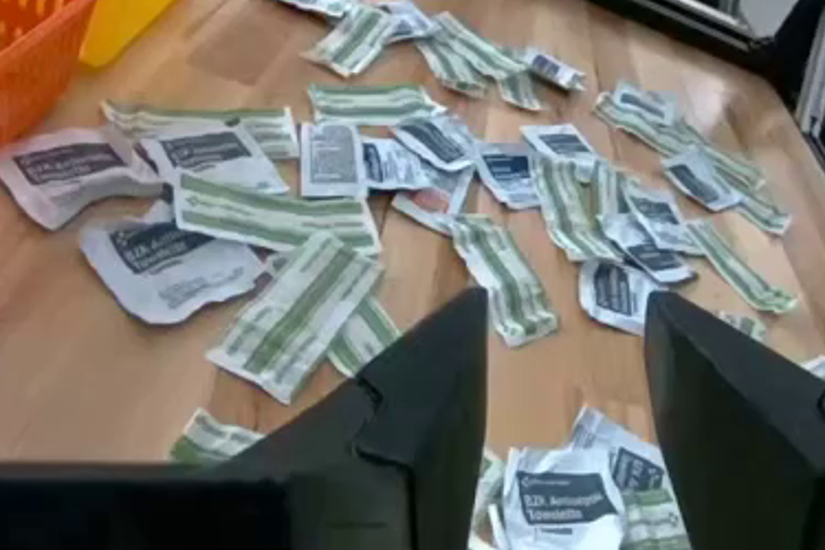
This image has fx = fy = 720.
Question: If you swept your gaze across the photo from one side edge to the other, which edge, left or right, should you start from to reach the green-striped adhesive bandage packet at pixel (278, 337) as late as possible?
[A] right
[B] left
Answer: A

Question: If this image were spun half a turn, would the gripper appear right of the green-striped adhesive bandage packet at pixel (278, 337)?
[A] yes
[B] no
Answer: B

